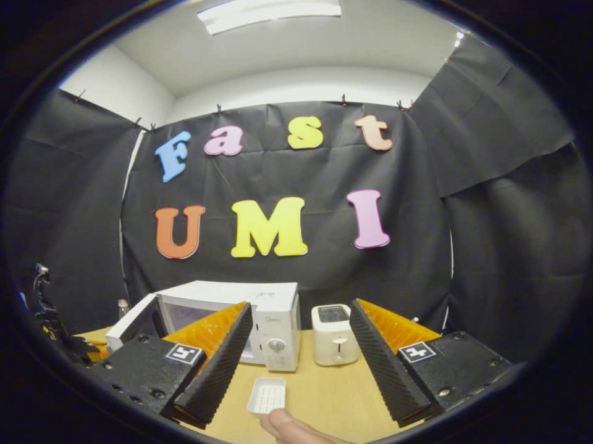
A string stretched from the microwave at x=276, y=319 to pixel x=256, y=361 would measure 20.8 cm.
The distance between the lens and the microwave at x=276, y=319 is 41.0 cm.
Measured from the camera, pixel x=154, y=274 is 86.5 cm away.
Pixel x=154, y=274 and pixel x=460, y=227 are 160.0 cm apart.
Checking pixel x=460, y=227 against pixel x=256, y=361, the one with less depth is pixel x=256, y=361.
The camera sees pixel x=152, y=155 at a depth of 98.3 cm.
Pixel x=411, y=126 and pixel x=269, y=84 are 116.1 cm apart.
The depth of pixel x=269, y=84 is 126.4 cm.
